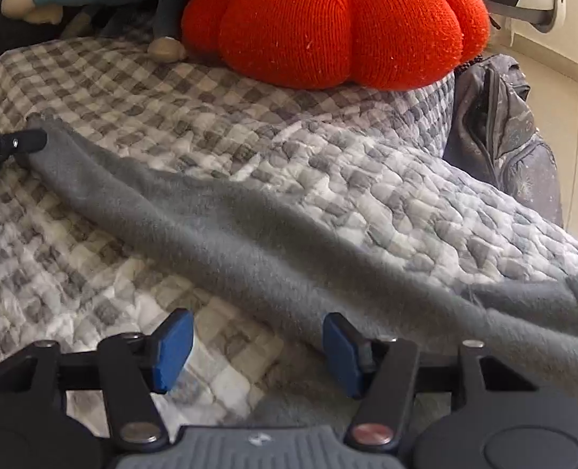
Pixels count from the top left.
please estimate depth for the surface at (479, 162)
Use cm. Leave out the unit.
54.3
I want the one farther from the camera, the surface at (24, 63) or the surface at (544, 421).
surface at (24, 63)
I need to know which is nearer the camera, the surface at (314, 245) or the surface at (431, 335).
surface at (431, 335)
How far off is the surface at (20, 269) from whoever took this picture? Use cm. Leave out the unit.
21.9
the depth at the surface at (190, 157)? Use cm. Leave out the unit.
29.6
Distance between the surface at (190, 157) and the surface at (431, 335) please
Use cm. Leave out the unit.
21.8
